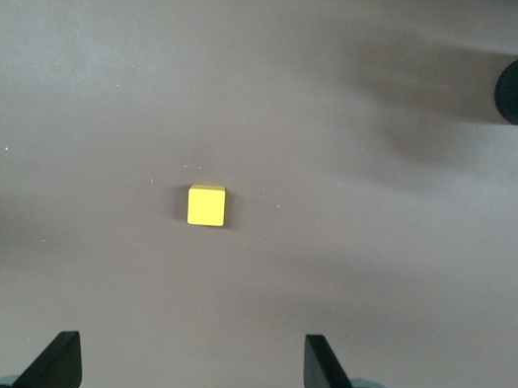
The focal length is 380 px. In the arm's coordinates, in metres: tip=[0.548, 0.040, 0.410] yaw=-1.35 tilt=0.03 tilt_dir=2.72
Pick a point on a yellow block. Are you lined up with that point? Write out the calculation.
Yellow block: at (206, 198)
Where the gripper would land: (216, 210)
Error right in the picture ≈ -0.013 m
Error up in the picture ≈ 0.016 m
Picture right, in the arm's axes = (cos(yaw), sin(yaw)) = (cos(-1.35), sin(-1.35)) = (0.219, -0.976)
Picture up, in the arm's axes = (-sin(yaw), cos(yaw)) = (0.976, 0.219)
Move = error right × picture right + error up × picture up = -0.013 × (0.219, -0.976) + 0.016 × (0.976, 0.219) = (0.013, 0.016) m
Goal = tip + move = (0.548, 0.040) + (0.013, 0.016) = (0.561, 0.056) m
Distance to move = √(0.013² + 0.016²) = 0.021 m
Lined up (within 0.02 m)? 0.021 ≥ 0.02, so no
